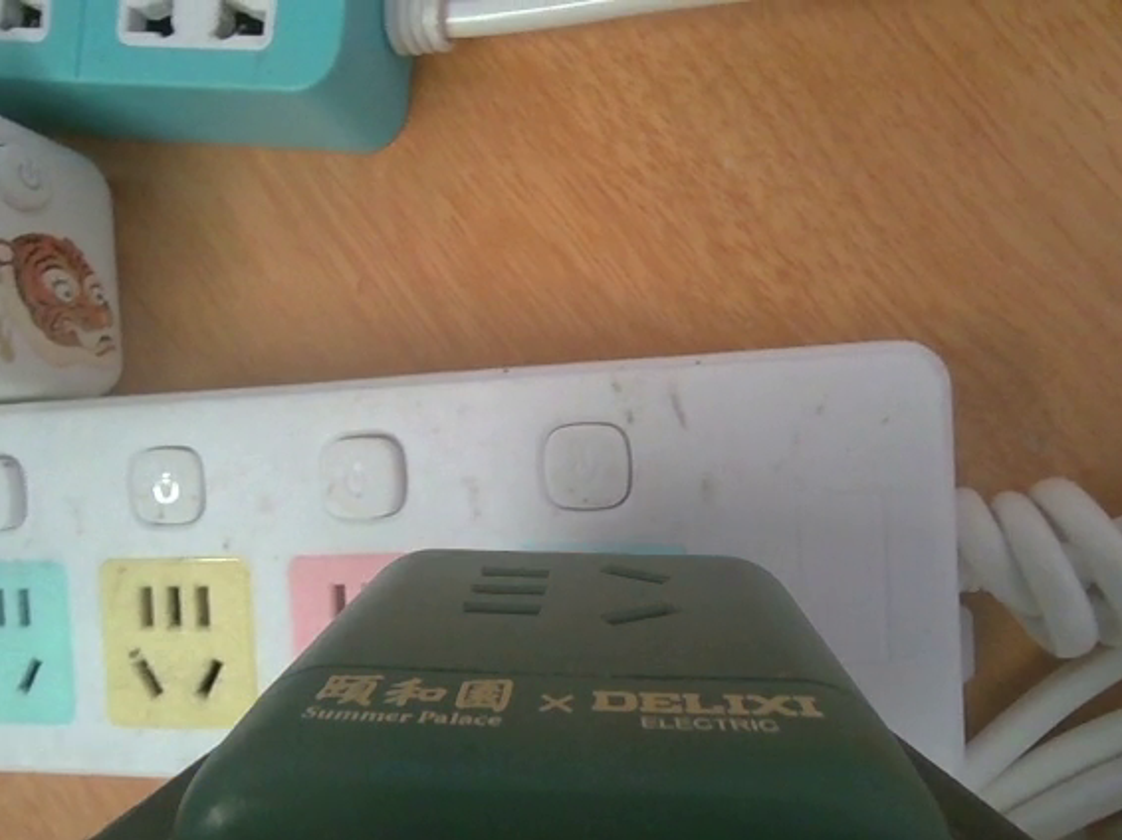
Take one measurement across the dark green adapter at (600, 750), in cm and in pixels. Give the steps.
True span ≈ 5.2 cm
Edges: (217, 750), (900, 750)
Span in the image = 900 - 217 = 683 px
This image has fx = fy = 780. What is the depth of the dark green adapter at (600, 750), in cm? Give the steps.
Depth = focal length × true span / span in the image = 780 × 5.2 / 683 = 5.9 cm
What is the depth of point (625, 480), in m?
0.135
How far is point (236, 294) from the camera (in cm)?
18.1
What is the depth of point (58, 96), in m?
0.162
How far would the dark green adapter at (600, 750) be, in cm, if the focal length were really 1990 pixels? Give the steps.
Depth = focal length × true span / span in the image = 1990 × 5.2 / 683 = 15.2 cm
